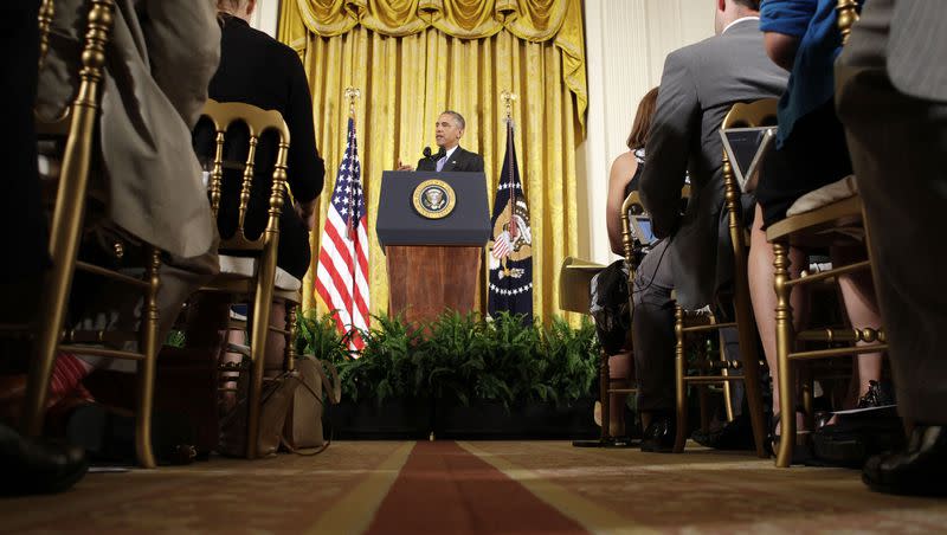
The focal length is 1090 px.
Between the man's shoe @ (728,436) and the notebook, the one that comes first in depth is the notebook.
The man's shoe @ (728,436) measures 0.3 ft across.
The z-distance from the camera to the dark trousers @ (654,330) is 13.3 ft.
